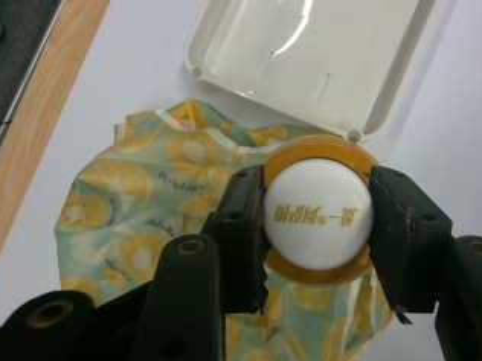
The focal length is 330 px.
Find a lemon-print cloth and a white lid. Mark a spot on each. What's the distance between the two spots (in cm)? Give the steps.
Lemon-print cloth: at (145, 192), depth ≈ 26.0 cm
White lid: at (316, 198), depth ≈ 9.5 cm
Difference across the image ≈ 12.0 cm
Depth difference = 26.0 - 9.5 = 16.5 cm
Total distance = sqrt(difference across the image^2 + depth difference^2) = sqrt(12.0^2 + 16.5^2) = 20.4 cm
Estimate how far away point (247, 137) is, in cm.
27.1
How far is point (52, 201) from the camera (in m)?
0.38
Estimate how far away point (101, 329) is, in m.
0.06
